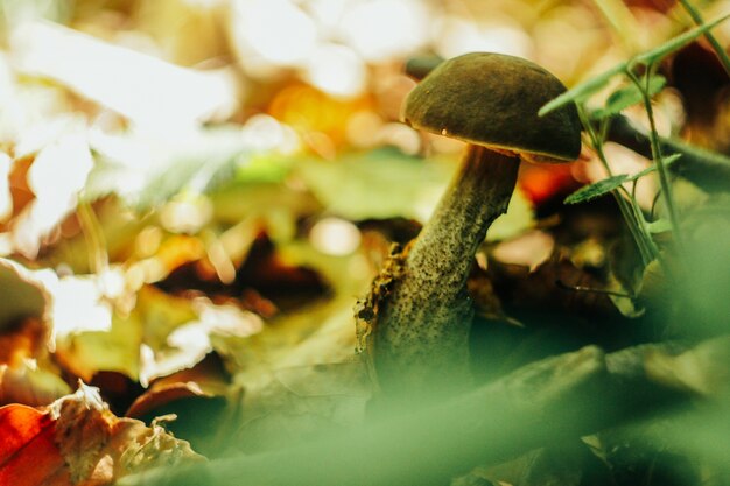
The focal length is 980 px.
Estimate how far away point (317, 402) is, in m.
0.340
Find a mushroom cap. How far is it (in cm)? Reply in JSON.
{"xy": [496, 106], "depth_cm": 31.2}
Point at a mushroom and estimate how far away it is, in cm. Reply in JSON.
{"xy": [462, 211], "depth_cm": 35.1}
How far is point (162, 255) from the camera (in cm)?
45.4
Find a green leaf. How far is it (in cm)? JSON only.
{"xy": [582, 90], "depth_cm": 27.1}
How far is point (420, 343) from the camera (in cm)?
34.5
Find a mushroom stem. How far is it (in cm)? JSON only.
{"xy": [441, 282], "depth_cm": 34.9}
